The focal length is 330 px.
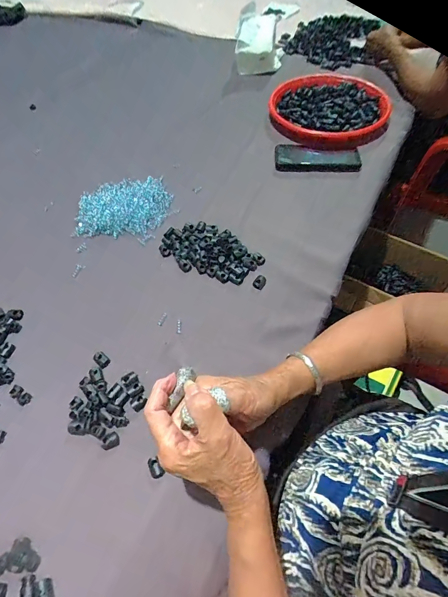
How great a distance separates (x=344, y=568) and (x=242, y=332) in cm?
28.9

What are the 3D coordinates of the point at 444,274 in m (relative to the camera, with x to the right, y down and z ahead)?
(0.630, -0.068, 0.955)

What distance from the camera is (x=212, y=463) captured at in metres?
0.272

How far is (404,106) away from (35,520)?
106.6 cm

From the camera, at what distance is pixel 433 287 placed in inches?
38.72

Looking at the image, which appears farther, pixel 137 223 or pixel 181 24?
pixel 181 24

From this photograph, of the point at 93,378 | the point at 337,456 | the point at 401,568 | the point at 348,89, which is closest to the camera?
the point at 401,568

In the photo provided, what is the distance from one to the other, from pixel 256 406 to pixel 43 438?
0.464 metres

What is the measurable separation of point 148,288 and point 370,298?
0.614 metres

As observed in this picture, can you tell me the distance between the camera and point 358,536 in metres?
0.299

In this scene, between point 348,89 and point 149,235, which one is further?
point 348,89

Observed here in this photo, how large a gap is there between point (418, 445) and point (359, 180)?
549 millimetres

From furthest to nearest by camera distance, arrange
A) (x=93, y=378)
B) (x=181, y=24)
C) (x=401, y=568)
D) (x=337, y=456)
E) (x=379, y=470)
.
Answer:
(x=181, y=24) → (x=93, y=378) → (x=337, y=456) → (x=379, y=470) → (x=401, y=568)

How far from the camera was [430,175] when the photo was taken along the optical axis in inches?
32.39

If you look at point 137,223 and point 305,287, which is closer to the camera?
point 305,287

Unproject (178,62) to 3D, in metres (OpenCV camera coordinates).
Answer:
(-0.135, -0.707, 1.002)

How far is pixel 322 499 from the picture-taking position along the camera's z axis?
1.144 ft

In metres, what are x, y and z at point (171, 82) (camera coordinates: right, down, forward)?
(-0.172, -0.704, 1.089)

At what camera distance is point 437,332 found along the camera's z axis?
35.3 centimetres

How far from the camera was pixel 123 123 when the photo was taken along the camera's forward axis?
1.326 m

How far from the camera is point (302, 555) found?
0.341 meters

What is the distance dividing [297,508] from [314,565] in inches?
2.19

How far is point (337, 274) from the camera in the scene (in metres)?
0.511
